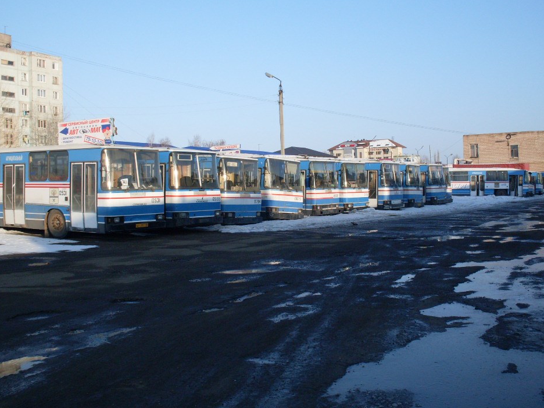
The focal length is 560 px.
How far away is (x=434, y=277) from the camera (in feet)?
34.8

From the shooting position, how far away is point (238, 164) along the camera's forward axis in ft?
79.7

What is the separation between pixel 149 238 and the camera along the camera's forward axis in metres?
19.9

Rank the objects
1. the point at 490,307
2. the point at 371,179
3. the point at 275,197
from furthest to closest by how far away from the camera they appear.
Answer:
1. the point at 371,179
2. the point at 275,197
3. the point at 490,307

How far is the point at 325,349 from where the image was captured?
19.8 ft

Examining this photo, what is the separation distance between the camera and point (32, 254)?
14627mm

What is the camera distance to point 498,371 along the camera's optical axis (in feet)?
17.3

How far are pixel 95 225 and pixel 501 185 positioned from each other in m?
57.6

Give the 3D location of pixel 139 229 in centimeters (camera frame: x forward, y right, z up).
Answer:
(2216, -529, -103)

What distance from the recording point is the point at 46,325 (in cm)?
714

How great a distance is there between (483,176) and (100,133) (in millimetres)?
50934

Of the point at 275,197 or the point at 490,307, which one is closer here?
the point at 490,307

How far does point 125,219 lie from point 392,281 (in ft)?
35.1

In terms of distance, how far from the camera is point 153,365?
549 cm

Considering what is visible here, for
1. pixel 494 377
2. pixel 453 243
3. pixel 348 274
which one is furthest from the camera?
pixel 453 243

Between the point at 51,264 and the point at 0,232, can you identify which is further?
the point at 0,232

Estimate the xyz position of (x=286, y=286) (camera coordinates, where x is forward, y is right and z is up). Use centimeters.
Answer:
(980, 25, -146)

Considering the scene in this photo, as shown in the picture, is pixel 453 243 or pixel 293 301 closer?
pixel 293 301

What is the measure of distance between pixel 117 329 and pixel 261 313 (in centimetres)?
196

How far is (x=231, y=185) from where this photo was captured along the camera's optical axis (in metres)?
23.9

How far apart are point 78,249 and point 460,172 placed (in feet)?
190

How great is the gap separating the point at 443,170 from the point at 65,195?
36.9 metres

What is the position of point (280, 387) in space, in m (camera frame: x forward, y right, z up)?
(4.84, 0.07, -1.60)
